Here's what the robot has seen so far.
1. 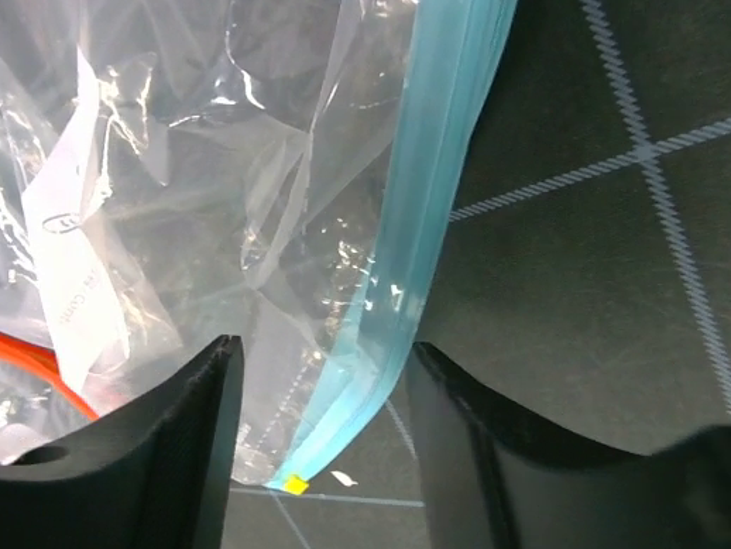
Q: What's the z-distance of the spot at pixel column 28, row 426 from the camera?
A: Seen from the camera, the spot at pixel column 28, row 426 lies at a depth of 33.0 cm.
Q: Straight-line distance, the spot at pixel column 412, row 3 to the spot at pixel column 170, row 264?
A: distance from the spot at pixel column 412, row 3 to the spot at pixel column 170, row 264 is roughly 14.8 cm
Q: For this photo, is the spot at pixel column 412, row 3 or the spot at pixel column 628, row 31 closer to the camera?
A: In the depth comparison of the spot at pixel column 412, row 3 and the spot at pixel column 628, row 31, the closer one is the spot at pixel column 628, row 31.
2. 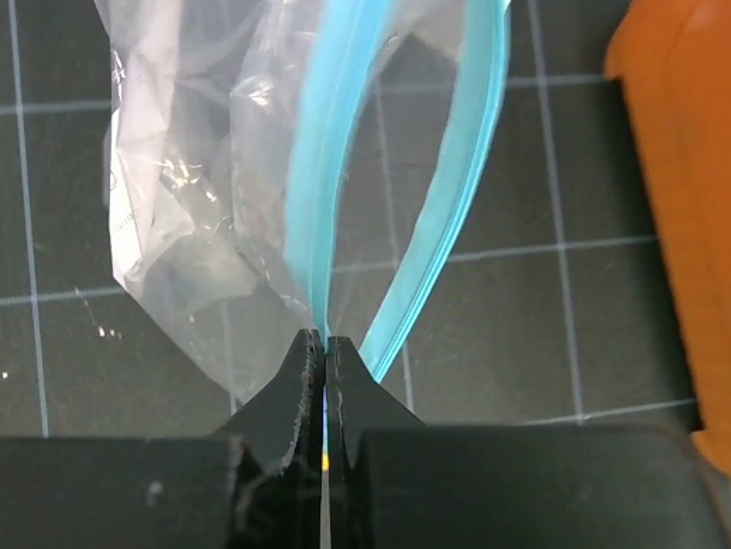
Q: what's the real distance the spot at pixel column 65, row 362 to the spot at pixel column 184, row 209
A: The spot at pixel column 65, row 362 and the spot at pixel column 184, row 209 sit about 11.2 cm from each other.
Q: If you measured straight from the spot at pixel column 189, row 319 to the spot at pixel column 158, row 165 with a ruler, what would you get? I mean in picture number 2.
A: The direct distance between the spot at pixel column 189, row 319 and the spot at pixel column 158, row 165 works out to 8.3 cm.
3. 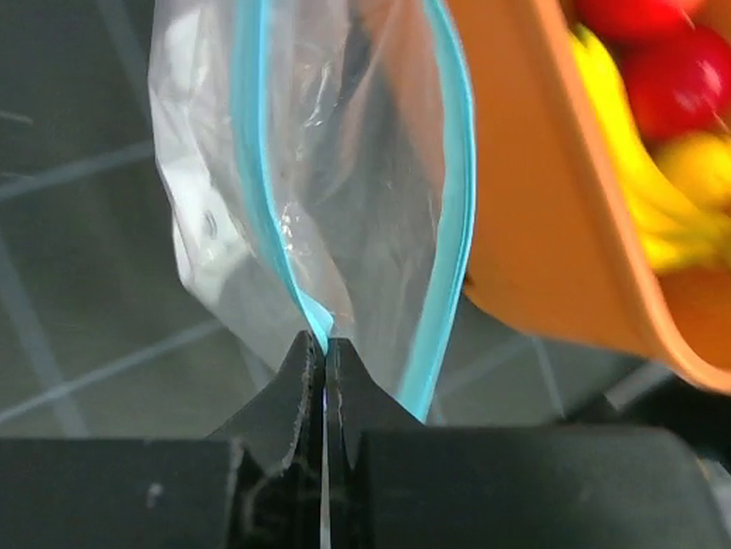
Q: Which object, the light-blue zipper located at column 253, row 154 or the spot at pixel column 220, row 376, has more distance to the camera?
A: Between the spot at pixel column 220, row 376 and the light-blue zipper located at column 253, row 154, the one that lies farther from the camera is the spot at pixel column 220, row 376.
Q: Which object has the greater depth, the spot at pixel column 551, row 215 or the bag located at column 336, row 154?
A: Of the spot at pixel column 551, row 215 and the bag located at column 336, row 154, the camera is farther from the spot at pixel column 551, row 215.
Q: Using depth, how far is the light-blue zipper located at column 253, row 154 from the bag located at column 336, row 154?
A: A straight line from the light-blue zipper located at column 253, row 154 to the bag located at column 336, row 154 would be 6.0 cm long.
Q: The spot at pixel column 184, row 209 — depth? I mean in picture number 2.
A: Relative to the camera, the spot at pixel column 184, row 209 sits at a depth of 28.0 cm.
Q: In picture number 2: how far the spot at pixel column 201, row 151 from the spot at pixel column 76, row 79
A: The 3D distance between the spot at pixel column 201, row 151 and the spot at pixel column 76, row 79 comes to 10.4 cm.
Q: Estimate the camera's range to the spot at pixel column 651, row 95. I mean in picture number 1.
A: The spot at pixel column 651, row 95 is at a depth of 11.5 cm.
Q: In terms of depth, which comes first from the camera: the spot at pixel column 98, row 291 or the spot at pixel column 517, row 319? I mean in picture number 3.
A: Comparing the spot at pixel column 98, row 291 and the spot at pixel column 517, row 319, the smaller distance from the camera belongs to the spot at pixel column 98, row 291.
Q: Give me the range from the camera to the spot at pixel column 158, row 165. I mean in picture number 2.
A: From where the picture was taken, the spot at pixel column 158, row 165 is about 28.2 cm away.
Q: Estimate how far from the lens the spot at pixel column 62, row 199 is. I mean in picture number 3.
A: Relative to the camera, the spot at pixel column 62, row 199 sits at a depth of 29.4 cm.
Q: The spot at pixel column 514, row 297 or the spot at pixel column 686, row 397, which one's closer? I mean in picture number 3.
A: From the camera's viewpoint, the closer of the spot at pixel column 686, row 397 and the spot at pixel column 514, row 297 is the spot at pixel column 514, row 297.
